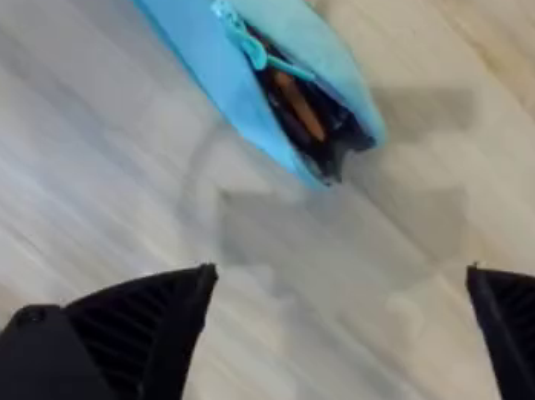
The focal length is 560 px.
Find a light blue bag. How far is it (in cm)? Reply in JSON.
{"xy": [265, 57], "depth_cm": 31.0}
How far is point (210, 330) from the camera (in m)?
0.46
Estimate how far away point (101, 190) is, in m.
0.42
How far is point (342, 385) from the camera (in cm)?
48.6
